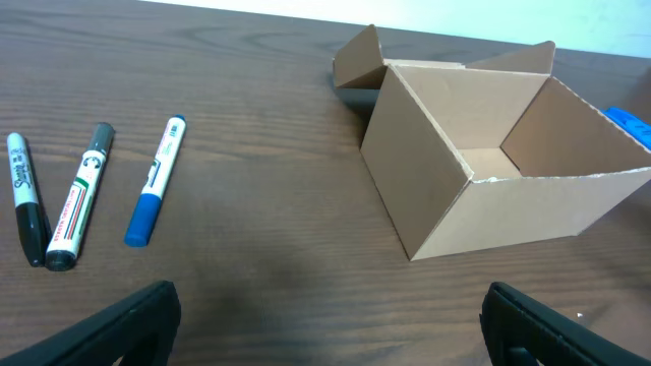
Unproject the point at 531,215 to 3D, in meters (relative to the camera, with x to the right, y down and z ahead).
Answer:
(0.158, 0.024, 0.255)

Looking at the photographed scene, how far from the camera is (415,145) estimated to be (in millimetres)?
252

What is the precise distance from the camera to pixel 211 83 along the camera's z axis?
0.384 meters

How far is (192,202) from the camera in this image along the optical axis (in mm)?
266

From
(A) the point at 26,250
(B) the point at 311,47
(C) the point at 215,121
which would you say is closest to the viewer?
(A) the point at 26,250

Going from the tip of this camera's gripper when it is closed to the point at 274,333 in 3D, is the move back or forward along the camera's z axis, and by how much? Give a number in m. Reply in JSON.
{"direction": "forward", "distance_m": 0.116}

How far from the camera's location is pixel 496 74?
1.047 ft

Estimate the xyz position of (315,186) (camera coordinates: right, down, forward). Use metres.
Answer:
(-0.011, 0.002, 0.305)

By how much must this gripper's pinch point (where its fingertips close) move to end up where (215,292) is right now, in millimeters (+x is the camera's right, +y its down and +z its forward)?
(-75, 39, 126)

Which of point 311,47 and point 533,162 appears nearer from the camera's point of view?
point 533,162

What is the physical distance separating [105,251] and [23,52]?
292 millimetres

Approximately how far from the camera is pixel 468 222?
0.239 meters

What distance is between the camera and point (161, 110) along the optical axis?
33.5cm

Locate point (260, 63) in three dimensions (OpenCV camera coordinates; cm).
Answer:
(-8.9, -16.0, 43.8)

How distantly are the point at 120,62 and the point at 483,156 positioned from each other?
43.7cm

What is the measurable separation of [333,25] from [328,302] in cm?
49.1

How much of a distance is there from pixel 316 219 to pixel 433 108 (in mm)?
168

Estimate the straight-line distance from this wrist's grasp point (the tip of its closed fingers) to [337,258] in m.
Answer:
0.164

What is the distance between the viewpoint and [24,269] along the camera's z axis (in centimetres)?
20.8

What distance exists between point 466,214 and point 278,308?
144 millimetres

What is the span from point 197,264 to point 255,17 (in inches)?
17.47

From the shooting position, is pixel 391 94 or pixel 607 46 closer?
pixel 391 94

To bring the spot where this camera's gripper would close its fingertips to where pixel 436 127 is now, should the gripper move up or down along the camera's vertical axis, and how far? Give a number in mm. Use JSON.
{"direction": "up", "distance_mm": 72}

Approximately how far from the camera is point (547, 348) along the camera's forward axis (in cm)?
6.8

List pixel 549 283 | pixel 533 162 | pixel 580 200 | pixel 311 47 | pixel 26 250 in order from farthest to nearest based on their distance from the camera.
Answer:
pixel 311 47 → pixel 533 162 → pixel 549 283 → pixel 580 200 → pixel 26 250

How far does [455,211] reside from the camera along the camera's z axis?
222 millimetres
